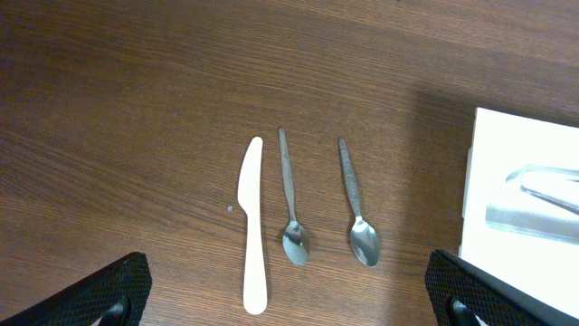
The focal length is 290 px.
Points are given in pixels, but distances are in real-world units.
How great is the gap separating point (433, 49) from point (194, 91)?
0.922 feet

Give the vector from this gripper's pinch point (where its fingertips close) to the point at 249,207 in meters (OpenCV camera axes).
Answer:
(-0.041, 0.011, 0.205)

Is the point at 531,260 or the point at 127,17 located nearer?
the point at 531,260

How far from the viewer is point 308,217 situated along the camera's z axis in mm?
302

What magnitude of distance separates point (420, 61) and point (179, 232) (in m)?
0.327

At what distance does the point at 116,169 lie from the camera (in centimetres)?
30.3

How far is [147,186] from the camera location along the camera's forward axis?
11.85 inches

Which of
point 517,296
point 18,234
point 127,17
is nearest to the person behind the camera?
point 517,296

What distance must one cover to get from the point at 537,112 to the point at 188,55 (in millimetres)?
405

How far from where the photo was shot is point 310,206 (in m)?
0.304

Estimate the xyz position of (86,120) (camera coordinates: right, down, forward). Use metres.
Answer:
(-0.219, -0.046, 0.311)

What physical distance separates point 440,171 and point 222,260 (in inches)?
9.73

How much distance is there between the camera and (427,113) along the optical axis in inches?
12.96

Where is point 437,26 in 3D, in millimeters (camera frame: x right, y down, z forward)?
(177, -165, 351)

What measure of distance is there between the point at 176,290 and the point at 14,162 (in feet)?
0.703

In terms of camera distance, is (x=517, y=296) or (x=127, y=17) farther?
(x=127, y=17)

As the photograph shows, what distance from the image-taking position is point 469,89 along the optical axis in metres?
0.337

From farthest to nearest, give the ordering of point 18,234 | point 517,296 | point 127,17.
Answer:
point 127,17
point 18,234
point 517,296

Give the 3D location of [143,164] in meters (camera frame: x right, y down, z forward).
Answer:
(-0.154, 0.000, 0.305)

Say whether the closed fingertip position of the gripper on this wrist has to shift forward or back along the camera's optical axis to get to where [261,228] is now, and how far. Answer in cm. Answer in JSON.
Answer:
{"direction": "forward", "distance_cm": 20.3}

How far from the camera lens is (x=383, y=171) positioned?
0.314 m

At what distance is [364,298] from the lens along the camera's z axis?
0.949 feet

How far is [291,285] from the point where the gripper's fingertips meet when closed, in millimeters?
212

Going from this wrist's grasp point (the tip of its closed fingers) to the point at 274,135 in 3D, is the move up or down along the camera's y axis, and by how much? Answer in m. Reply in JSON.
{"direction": "up", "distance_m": 0.064}

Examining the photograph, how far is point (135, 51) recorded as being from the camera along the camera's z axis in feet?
1.079

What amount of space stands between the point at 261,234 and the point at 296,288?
63mm
